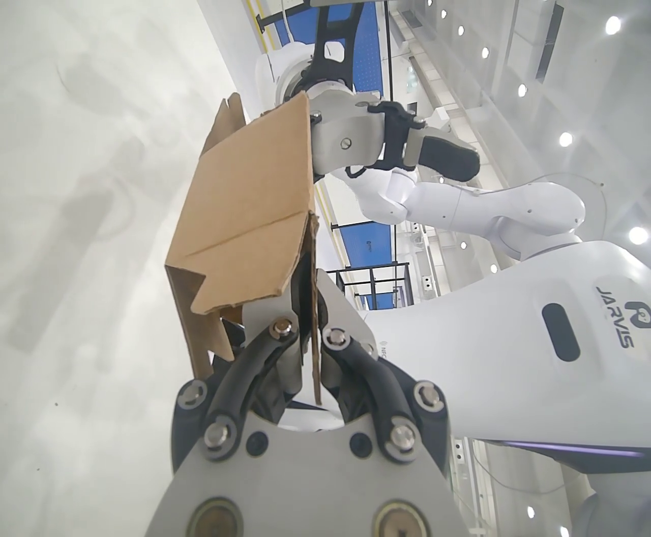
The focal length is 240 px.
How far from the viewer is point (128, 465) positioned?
0.688 ft

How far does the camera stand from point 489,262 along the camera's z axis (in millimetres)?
4240

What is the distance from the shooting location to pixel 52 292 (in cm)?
17.3

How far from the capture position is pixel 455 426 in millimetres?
341

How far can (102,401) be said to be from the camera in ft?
0.653

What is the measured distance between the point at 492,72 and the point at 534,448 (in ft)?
20.476

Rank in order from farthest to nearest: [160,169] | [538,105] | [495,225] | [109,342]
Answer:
1. [538,105]
2. [495,225]
3. [160,169]
4. [109,342]

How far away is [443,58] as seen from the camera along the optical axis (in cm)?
491.8

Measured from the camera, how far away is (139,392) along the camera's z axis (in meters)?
0.234

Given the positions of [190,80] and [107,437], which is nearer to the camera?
[107,437]

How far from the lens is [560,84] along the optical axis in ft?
9.926

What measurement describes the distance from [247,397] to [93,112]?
0.984ft

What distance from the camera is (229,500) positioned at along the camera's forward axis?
0.048 metres

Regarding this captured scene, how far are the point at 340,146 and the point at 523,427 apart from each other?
381 millimetres

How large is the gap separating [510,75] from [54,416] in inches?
241.66

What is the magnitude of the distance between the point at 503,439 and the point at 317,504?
1.324 ft

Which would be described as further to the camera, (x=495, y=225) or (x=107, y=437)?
(x=495, y=225)

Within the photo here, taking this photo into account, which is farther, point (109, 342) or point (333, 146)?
point (109, 342)

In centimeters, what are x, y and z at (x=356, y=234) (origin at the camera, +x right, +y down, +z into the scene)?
(81.8, -68.5, 435.4)

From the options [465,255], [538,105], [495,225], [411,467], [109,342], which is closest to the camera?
[411,467]

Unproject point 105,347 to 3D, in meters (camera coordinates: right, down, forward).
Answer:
(-0.184, 0.067, 0.208)

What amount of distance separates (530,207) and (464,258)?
5273 millimetres

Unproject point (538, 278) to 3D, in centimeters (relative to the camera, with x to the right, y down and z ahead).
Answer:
(30.5, 0.8, 31.1)
